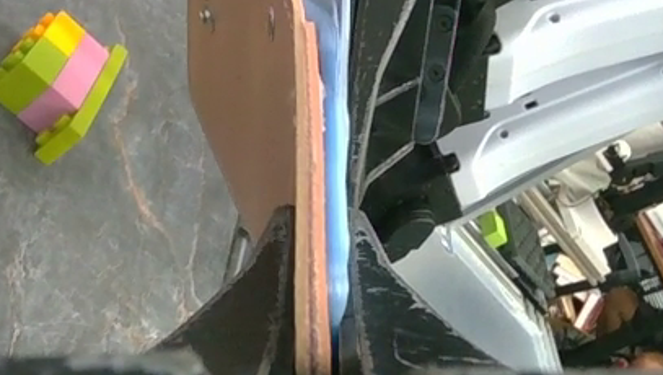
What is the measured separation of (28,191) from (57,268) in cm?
4.4

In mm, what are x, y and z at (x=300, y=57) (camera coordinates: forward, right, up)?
(117, -5, 22)

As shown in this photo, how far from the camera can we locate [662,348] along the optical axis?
3253 mm

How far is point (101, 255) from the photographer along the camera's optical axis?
38.9 cm

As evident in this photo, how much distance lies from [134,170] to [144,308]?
96mm

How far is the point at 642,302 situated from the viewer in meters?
3.359

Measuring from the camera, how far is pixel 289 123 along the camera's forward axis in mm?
125

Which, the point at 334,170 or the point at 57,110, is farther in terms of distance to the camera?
the point at 57,110

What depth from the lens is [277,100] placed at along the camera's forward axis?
131mm

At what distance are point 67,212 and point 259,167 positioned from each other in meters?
0.265

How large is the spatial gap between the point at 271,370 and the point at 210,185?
17.63 inches

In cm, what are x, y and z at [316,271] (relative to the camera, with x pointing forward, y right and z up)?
(9.9, -0.2, -1.1)

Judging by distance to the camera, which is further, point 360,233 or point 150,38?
point 150,38

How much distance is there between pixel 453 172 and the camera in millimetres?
451

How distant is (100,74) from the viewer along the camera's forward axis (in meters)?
0.412

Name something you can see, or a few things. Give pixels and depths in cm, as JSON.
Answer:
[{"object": "brown cover", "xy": [240, 36], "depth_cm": 15.2}]

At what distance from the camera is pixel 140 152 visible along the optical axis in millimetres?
462
